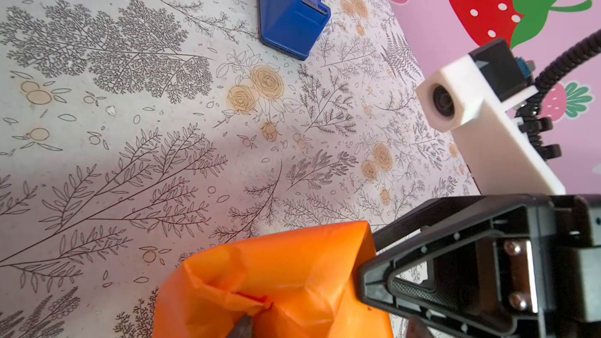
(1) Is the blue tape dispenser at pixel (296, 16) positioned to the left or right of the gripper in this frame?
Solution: left
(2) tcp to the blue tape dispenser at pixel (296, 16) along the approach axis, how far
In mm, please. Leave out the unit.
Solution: 261
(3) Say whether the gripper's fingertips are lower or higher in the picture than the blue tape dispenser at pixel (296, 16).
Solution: lower
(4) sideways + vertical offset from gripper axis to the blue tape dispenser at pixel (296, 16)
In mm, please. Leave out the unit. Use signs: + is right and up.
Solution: -37, 84
